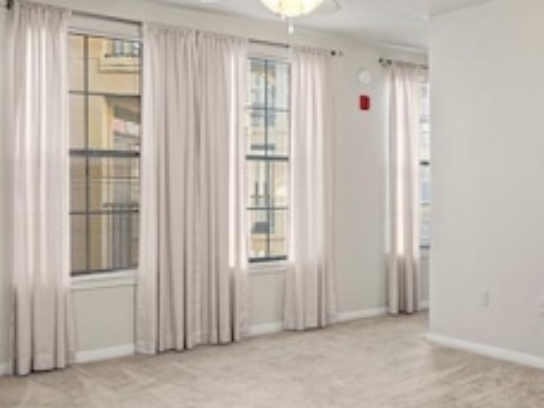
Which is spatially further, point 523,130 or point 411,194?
point 411,194

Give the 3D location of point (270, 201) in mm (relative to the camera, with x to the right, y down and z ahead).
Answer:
(21, -26, 6479)

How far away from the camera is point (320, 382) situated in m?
4.67

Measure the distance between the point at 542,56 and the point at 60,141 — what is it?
3407 mm

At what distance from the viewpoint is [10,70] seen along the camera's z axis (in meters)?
5.23

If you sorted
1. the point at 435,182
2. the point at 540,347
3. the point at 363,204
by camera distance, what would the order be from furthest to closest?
1. the point at 363,204
2. the point at 435,182
3. the point at 540,347

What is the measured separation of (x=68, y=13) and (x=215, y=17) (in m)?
1.15

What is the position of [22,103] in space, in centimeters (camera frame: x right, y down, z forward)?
(-163, -68, 521)

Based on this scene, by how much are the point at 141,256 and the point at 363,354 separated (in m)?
1.80

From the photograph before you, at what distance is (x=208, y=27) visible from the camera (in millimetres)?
5930

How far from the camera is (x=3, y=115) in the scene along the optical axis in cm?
524

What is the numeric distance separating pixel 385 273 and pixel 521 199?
88.9 inches

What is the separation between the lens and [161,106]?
5.65 m

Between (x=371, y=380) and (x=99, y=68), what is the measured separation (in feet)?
10.1

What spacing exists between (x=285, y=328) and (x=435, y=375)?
188cm

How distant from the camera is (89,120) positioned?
5.67 meters

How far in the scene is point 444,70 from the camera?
558cm

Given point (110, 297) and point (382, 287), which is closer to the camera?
point (110, 297)

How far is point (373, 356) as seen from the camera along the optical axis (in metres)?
5.32

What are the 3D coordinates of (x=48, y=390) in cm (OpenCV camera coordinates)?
(-134, 115, 483)

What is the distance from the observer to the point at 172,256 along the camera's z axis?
5.67 meters

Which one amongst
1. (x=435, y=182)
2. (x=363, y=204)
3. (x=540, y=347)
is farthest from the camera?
(x=363, y=204)
